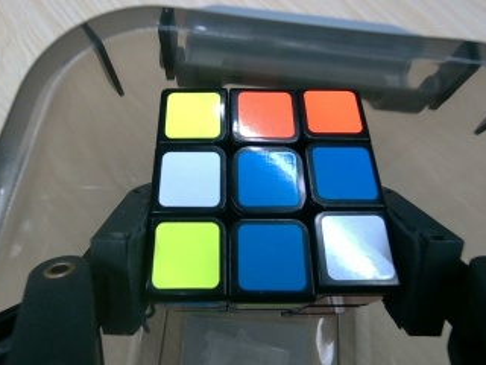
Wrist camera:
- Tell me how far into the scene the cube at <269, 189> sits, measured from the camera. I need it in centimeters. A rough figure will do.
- About 8 centimeters
